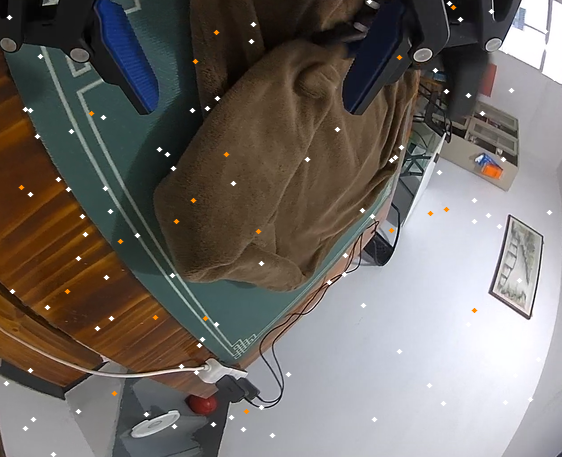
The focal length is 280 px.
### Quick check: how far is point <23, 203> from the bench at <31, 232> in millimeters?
approximately 26 millimetres

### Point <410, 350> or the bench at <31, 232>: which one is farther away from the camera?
point <410, 350>

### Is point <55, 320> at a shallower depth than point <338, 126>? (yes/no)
yes

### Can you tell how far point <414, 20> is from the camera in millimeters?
approximately 55 millimetres

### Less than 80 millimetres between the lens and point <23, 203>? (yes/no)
no

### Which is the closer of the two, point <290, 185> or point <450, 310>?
point <290, 185>

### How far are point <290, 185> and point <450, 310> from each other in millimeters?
approximately 2381 millimetres

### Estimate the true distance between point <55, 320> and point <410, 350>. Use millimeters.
approximately 2285 millimetres

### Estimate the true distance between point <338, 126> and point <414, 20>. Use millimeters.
approximately 323 millimetres

